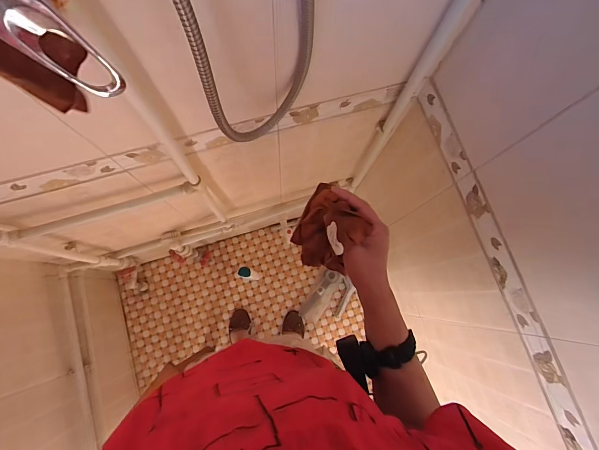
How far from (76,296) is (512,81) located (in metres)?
1.283

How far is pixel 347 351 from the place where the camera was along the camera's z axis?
0.443 metres

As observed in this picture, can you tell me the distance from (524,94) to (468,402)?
0.727m

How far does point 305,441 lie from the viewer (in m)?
0.250

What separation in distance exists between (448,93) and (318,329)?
108.2 centimetres

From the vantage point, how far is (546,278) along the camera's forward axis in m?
0.516

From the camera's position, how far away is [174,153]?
0.590m

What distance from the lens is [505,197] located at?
54.8 cm

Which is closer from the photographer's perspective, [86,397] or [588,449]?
[588,449]

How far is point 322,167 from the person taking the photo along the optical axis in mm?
957

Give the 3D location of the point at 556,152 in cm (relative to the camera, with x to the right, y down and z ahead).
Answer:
(33.7, -9.4, 43.3)

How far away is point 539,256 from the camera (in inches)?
20.28

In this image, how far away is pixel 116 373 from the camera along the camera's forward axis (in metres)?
1.221

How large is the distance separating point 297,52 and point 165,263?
122.4 centimetres

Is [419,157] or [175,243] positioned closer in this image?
[419,157]

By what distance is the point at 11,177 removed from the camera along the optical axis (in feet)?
1.868

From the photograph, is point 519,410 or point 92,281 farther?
point 92,281

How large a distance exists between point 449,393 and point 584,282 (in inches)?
25.73

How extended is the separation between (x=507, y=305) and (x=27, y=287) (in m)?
1.132

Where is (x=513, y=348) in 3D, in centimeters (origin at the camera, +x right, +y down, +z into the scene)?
(40.6, 23.5, 63.4)

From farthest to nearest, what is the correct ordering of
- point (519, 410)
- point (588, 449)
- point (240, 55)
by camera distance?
point (519, 410) → point (588, 449) → point (240, 55)

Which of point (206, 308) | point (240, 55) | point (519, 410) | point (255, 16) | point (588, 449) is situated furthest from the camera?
point (206, 308)

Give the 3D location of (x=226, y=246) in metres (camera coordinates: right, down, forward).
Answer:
(-0.324, 0.094, 1.493)
